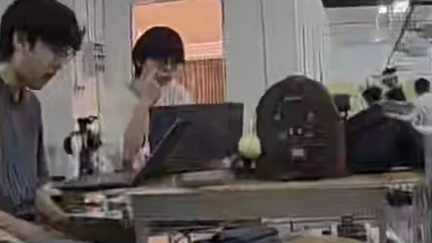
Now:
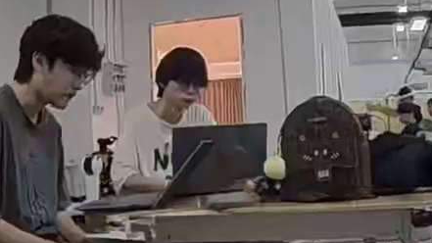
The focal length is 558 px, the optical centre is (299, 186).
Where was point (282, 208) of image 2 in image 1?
[257, 186]
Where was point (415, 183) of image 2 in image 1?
[391, 163]
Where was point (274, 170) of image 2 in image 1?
[249, 149]
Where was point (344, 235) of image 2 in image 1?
[321, 214]
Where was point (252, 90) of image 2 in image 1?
[233, 70]
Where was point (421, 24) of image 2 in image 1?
[404, 5]
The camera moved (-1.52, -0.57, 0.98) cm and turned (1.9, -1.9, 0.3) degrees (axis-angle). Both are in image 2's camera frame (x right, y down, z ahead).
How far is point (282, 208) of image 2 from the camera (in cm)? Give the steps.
In image 1: (257, 186)
Lens distortion: small
Without the rotation = (257, 186) rotated by (-1.9, 1.9, -0.3) degrees = (276, 205)
Parallax in x = 276 - 282 = -6 px, too small to triangulate
Estimated depth: about 135.7 cm
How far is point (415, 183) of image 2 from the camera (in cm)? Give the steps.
In image 1: (391, 163)
Lens distortion: small
Without the rotation = (391, 163) rotated by (-1.9, 1.9, -0.3) degrees = (410, 181)
Parallax in x = 410 - 415 = -5 px, too small to triangulate
Estimated depth: about 142.0 cm
